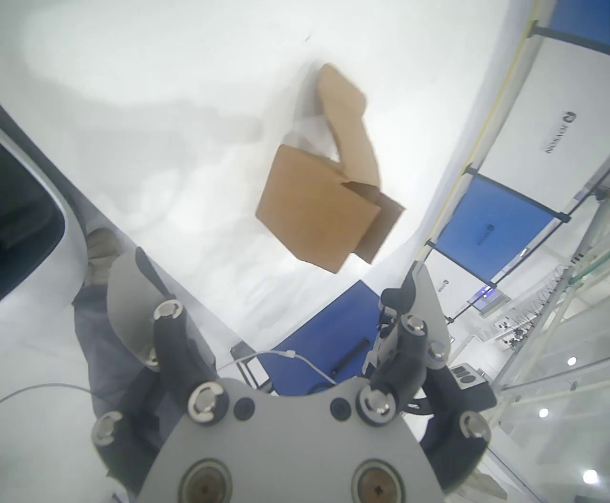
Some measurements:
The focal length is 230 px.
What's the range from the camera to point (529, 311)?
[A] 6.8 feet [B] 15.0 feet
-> B
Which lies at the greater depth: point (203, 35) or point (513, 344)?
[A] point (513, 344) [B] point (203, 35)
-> A
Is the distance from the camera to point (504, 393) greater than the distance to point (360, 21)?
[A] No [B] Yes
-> B
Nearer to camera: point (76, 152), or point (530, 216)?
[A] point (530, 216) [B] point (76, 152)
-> B
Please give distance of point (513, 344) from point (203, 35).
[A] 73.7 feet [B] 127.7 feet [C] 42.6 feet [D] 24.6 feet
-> D
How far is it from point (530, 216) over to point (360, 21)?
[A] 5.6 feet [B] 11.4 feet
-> B
